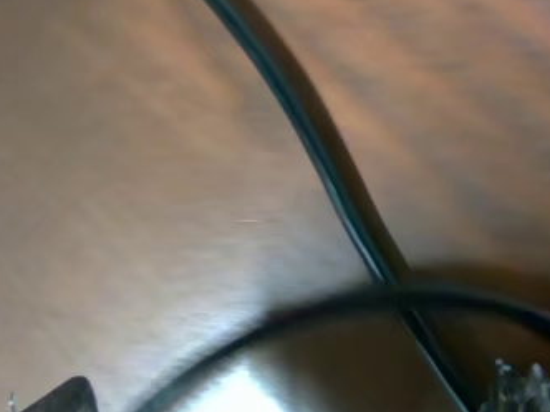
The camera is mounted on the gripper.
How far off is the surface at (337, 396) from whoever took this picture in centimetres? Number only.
11.1
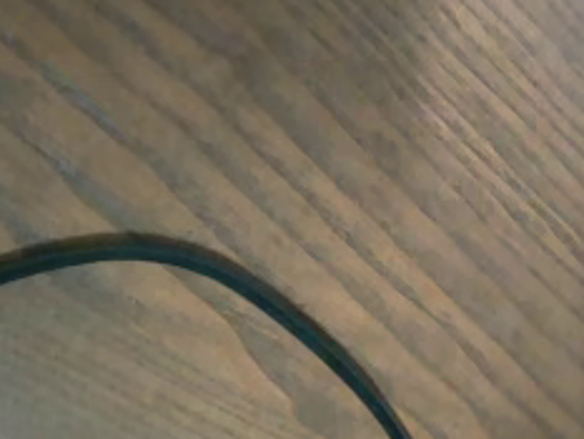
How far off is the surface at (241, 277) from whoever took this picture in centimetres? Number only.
21.9
